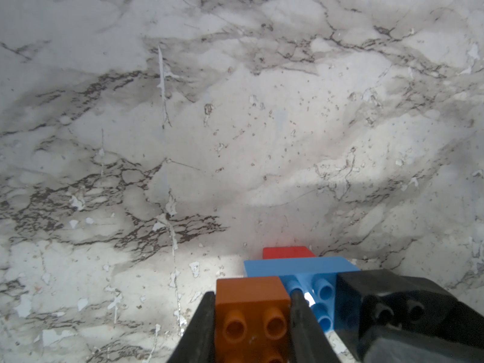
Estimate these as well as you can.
(1) Say whether the orange brick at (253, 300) is less than 4 cm from the pincer tips. Yes or no?
Solution: yes
